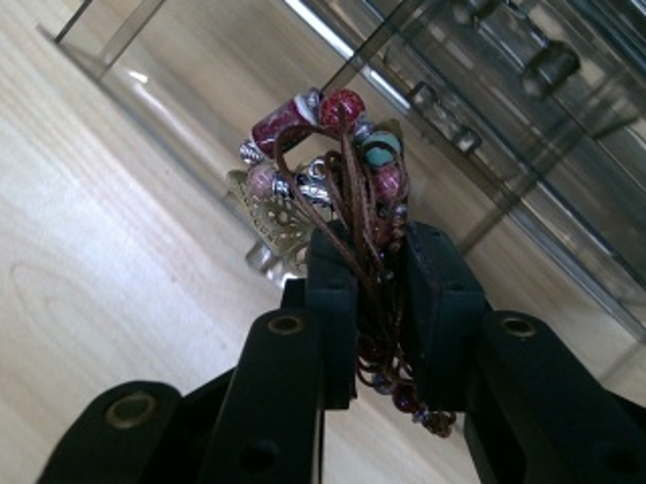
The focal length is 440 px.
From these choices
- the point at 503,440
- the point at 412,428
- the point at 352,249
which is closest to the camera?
the point at 503,440

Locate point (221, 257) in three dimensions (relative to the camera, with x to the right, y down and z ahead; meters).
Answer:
(-0.045, 0.007, 0.196)

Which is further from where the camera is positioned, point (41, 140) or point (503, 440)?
point (41, 140)

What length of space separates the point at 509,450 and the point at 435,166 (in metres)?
0.15

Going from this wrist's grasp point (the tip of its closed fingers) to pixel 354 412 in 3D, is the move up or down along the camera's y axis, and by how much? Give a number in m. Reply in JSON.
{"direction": "down", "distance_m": 0.069}

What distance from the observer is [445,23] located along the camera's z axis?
19.3 centimetres

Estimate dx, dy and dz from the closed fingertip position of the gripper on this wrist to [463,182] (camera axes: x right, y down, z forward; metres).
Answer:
(0.049, -0.033, 0.080)

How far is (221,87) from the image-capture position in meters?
0.20

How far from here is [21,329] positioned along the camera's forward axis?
19.9 centimetres

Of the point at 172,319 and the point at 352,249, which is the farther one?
the point at 172,319

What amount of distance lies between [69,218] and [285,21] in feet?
0.43

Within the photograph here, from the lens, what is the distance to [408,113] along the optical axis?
0.631 ft

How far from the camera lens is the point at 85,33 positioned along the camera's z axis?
199mm

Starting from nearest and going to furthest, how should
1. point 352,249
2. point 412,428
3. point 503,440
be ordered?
point 503,440
point 352,249
point 412,428

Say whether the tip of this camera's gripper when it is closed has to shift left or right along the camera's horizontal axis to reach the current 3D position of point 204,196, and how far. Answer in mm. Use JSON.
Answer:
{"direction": "left", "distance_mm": 66}

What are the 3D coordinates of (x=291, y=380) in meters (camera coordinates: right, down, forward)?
(-0.004, 0.019, 0.060)

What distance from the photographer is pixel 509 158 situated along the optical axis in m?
0.19

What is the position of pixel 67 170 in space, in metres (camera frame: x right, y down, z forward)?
(-0.114, -0.032, 0.199)

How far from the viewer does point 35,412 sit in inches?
7.84

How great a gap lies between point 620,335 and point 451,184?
102mm

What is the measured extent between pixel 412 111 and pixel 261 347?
153 millimetres

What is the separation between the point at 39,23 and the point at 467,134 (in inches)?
7.76

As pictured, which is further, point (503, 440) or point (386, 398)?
point (386, 398)

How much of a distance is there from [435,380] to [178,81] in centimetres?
17.5

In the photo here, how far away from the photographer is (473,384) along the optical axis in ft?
0.24

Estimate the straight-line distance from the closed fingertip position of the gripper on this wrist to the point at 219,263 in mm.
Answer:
103

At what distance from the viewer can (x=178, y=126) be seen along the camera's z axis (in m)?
0.20
